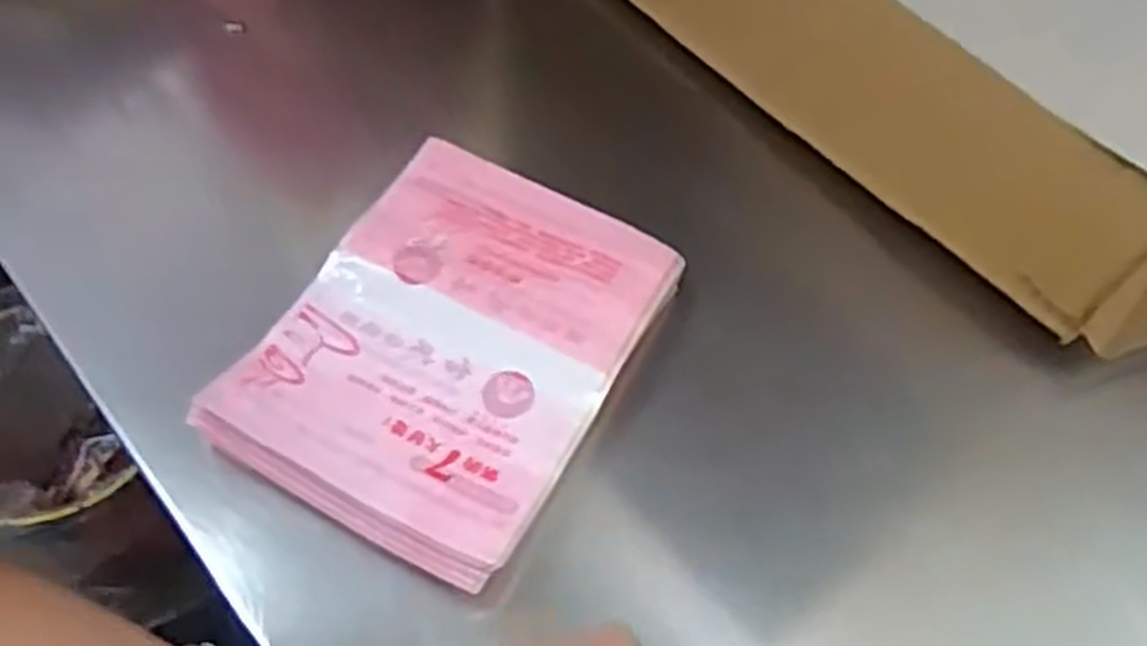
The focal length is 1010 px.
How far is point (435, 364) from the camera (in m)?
0.383
